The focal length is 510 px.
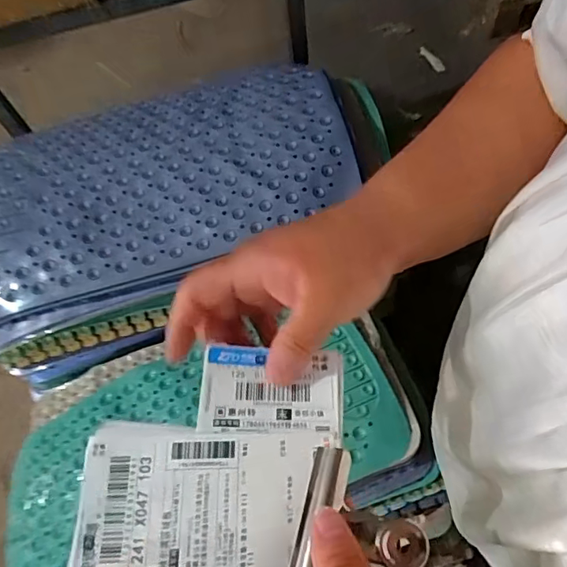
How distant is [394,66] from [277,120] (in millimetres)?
1136

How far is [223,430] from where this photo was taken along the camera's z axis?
0.912 feet

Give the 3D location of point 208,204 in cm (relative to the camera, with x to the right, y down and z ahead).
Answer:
(-13.2, -13.9, 92.1)

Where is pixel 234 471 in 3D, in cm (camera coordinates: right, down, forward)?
(-2.6, 9.9, 26.7)

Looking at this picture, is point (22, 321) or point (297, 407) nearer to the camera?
point (297, 407)

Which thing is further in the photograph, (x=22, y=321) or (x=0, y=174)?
(x=0, y=174)

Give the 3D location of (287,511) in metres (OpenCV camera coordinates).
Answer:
(0.002, 0.117, 0.259)

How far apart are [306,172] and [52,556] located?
0.75 metres

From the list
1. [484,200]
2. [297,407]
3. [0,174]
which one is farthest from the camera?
[0,174]

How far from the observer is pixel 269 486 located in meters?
0.26

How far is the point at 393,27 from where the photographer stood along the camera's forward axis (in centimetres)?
183.9

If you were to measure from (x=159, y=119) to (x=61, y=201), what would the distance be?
0.802ft

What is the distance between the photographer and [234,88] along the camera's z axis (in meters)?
1.04

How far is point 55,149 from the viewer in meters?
1.02

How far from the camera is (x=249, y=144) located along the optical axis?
3.130 ft

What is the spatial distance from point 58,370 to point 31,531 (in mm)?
292

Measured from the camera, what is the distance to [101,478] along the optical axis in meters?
0.27

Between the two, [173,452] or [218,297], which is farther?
[218,297]

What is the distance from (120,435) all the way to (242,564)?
9.2cm

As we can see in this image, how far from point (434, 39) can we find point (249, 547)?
202.9cm

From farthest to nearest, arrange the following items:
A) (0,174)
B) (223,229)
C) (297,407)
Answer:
(0,174) → (223,229) → (297,407)

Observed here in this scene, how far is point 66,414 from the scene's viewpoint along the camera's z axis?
0.93 metres

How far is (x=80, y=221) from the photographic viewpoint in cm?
94.1
